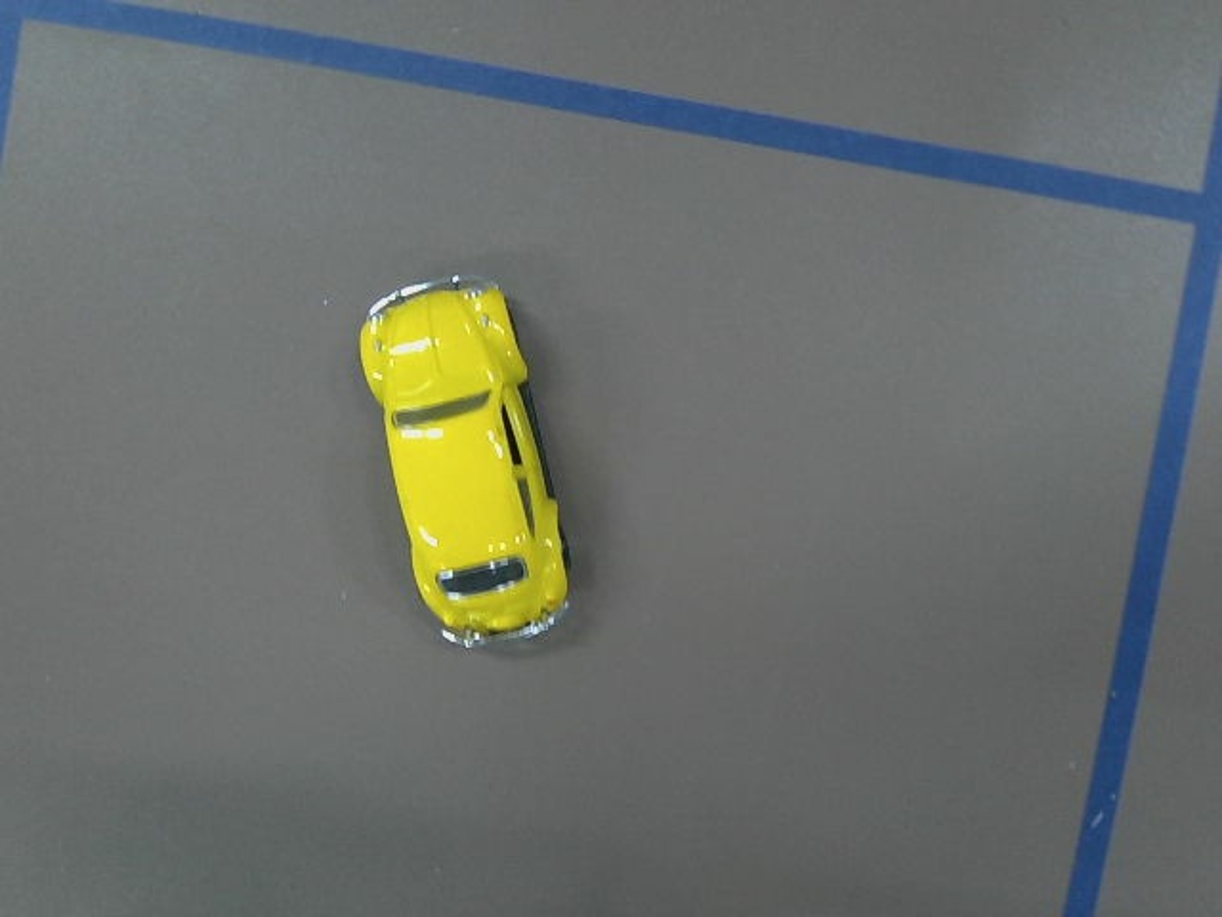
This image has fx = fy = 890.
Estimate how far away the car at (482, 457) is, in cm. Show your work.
Real size: about 4.5 cm
Opposite edges: (394, 479), (540, 443)
Size in the image = sqrt((540 - 394)^2 + (479 - 443)^2) = 150 px
Distance = focal length * real size / size in the image = 890 * 4.5 / 150 = 26.7 cm
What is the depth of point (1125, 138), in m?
0.283
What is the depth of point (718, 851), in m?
0.294
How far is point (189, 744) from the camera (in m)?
0.297
